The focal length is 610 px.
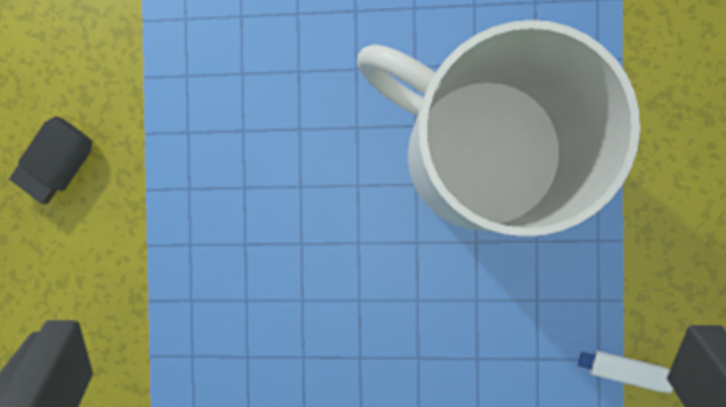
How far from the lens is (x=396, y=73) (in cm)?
25.7

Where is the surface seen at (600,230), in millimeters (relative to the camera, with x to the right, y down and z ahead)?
(127, 15, 337)

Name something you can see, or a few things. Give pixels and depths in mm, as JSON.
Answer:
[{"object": "plug", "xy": [626, 370], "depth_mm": 329}, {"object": "mug", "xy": [514, 127], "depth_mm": 336}]

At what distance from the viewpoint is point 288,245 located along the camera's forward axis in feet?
1.121

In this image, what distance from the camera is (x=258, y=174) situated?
0.343m

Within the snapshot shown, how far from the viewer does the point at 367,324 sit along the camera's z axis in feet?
1.113

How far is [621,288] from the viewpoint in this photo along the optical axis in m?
0.336

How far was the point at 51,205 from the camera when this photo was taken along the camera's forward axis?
347mm

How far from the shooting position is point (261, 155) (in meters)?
0.343

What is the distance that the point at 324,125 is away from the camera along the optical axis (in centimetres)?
34.3
